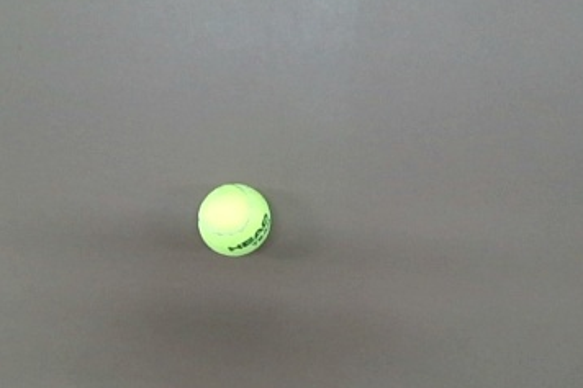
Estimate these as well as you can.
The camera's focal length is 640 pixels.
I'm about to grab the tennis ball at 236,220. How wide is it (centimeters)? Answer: ~6.6 cm
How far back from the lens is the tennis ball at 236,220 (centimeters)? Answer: ~56.2 cm
